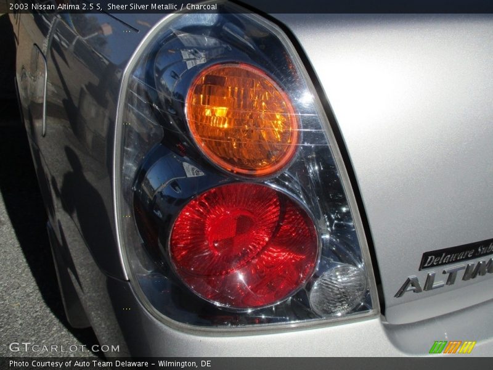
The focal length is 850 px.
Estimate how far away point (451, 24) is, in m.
1.04
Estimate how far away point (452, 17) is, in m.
1.05
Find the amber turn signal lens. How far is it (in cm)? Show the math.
Position in the image: (242, 119)
Edges: (199, 74), (285, 164)
Apparent span = sqrt((285 - 199)^2 + (164 - 74)^2) = 124 px
Actual span: about 14.5 cm
Depth = focal length * actual span / apparent span = 850 * 14.5 / 124 = 99.4 cm
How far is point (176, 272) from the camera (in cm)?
102.0
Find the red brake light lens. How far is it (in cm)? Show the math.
Position in the image: (243, 246)
Edges: (171, 242), (317, 248)
Apparent span = sqrt((317 - 171)^2 + (248 - 242)^2) = 146 px
Actual span: about 17.8 cm
Depth = focal length * actual span / apparent span = 850 * 17.8 / 146 = 103.6 cm
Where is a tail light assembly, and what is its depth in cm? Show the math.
Position in the image: (233, 181)
Edges: (179, 16), (282, 327)
Apparent span = sqrt((282 - 179)^2 + (327 - 16)^2) = 328 px
Actual span: about 39.3 cm
Depth = focal length * actual span / apparent span = 850 * 39.3 / 328 = 101.8 cm
